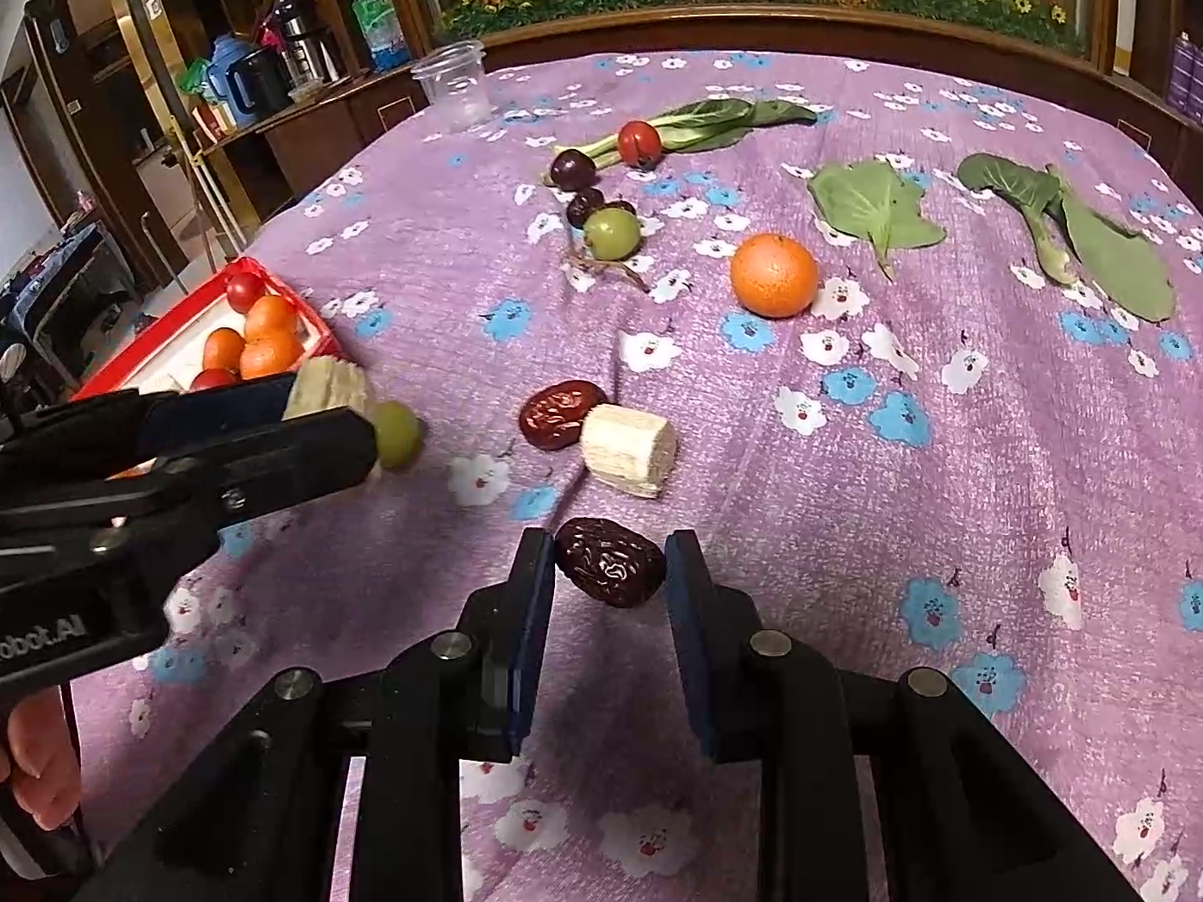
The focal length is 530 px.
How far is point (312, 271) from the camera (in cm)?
33.4
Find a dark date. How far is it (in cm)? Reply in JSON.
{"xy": [607, 560], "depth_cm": 11.6}
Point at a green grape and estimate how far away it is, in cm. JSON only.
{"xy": [613, 229], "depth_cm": 24.5}
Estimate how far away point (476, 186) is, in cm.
35.4
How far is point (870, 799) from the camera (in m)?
0.094
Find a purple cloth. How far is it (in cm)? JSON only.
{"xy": [1048, 517], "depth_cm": 11.9}
